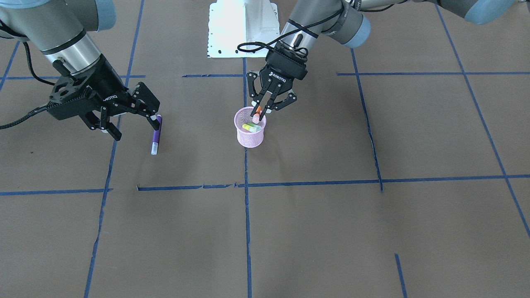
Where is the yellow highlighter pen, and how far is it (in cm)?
(252, 129), 79.2 cm
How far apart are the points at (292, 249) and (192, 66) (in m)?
0.70
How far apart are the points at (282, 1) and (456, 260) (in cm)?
106.7
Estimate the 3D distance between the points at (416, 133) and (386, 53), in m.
0.34
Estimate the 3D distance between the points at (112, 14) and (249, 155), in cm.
49.1
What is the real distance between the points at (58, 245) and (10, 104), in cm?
50.3
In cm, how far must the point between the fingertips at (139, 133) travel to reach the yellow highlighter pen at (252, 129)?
29.5
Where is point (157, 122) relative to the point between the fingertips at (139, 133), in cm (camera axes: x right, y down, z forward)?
4.8, -2.1, -2.5
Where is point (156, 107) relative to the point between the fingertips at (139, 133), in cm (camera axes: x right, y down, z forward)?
5.8, -4.7, -5.6
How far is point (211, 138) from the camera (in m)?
0.89
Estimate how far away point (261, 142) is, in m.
0.89
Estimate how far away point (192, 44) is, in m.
1.04
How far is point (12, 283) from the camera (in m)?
0.70
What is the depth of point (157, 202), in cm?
80.7
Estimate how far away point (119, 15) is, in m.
1.09
